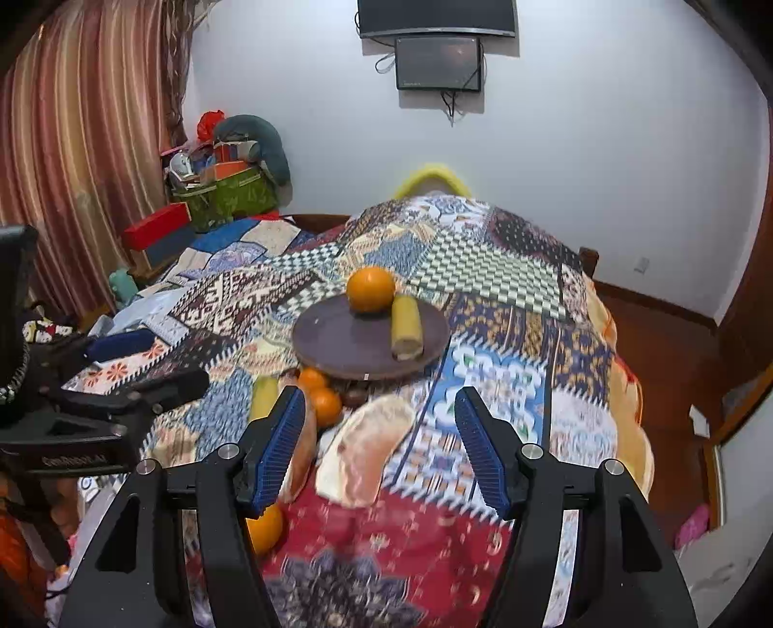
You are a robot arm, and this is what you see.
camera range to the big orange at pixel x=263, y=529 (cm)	16.1
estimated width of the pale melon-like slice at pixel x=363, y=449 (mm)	49
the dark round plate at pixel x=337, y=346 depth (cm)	36.2
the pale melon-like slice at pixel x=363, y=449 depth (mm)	235
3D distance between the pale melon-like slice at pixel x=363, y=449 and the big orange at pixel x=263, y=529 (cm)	10.7
